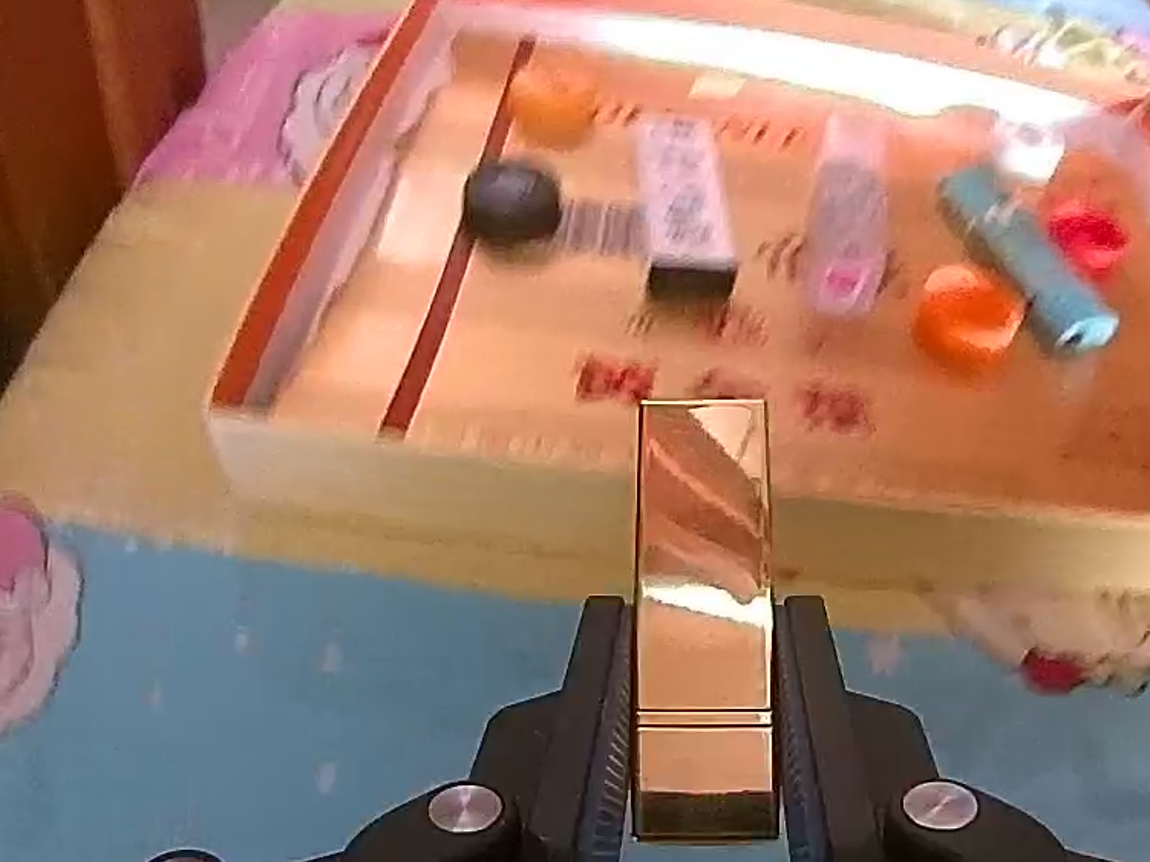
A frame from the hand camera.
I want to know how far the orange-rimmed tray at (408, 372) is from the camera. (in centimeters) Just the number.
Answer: 22.1
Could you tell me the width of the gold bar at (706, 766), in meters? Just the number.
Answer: 0.017
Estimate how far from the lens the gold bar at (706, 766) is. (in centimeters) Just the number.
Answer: 10.8
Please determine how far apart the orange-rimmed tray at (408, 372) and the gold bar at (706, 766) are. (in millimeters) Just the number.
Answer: 143
